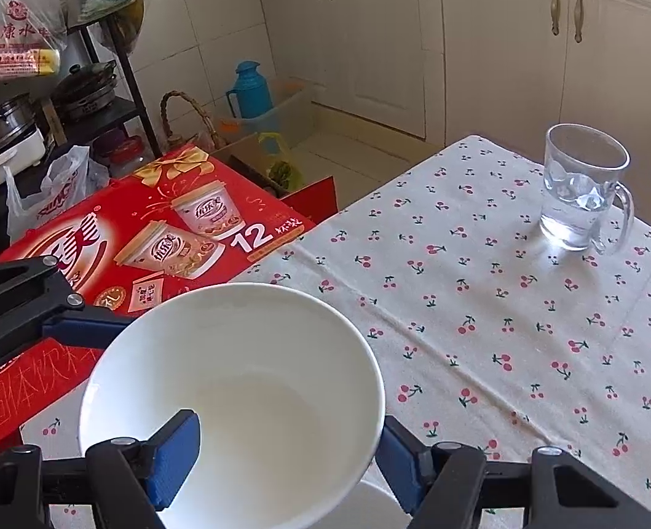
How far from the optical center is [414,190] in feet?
1.554

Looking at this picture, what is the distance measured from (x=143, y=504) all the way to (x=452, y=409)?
0.259 m

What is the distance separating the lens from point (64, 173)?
0.891 metres

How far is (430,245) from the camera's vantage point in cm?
40.9

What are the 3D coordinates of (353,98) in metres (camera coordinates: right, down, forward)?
(0.109, -0.613, 1.618)

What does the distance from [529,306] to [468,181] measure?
0.589 feet

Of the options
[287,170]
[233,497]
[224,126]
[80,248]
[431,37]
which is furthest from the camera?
[224,126]

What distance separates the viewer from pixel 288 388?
0.165 metres

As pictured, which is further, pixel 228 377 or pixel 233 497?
pixel 228 377

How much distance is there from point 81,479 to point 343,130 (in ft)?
5.773

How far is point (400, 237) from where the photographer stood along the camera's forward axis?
0.421m

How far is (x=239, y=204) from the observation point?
1.760ft

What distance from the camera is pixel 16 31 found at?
2.707 feet

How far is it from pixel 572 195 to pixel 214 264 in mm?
351

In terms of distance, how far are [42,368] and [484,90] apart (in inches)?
48.50

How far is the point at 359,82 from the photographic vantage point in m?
1.544

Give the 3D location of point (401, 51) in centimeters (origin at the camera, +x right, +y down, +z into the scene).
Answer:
(24.7, -67.3, 132.1)

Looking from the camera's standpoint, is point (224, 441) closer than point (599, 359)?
Yes

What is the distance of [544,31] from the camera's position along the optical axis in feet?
3.048

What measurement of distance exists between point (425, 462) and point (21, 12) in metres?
1.238

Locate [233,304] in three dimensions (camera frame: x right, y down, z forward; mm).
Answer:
(-34, 15, 167)

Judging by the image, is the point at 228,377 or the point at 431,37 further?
the point at 431,37

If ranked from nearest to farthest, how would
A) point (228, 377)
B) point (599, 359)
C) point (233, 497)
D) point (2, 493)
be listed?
point (2, 493) < point (233, 497) < point (228, 377) < point (599, 359)
